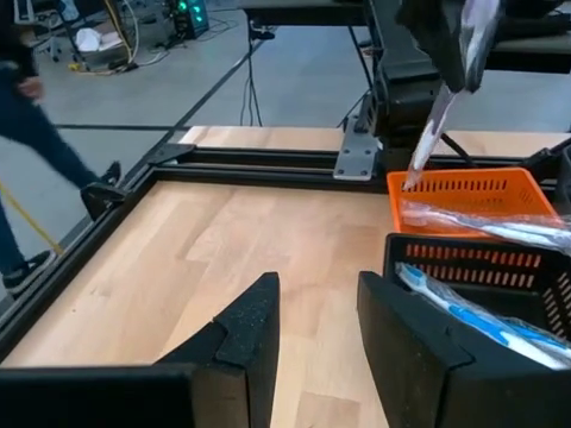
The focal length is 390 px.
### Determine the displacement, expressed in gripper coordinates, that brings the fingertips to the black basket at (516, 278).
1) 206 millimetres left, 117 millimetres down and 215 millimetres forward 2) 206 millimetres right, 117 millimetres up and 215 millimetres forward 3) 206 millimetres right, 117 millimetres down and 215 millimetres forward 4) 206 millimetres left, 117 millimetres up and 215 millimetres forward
3

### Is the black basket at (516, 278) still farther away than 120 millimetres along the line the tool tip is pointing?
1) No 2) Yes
2

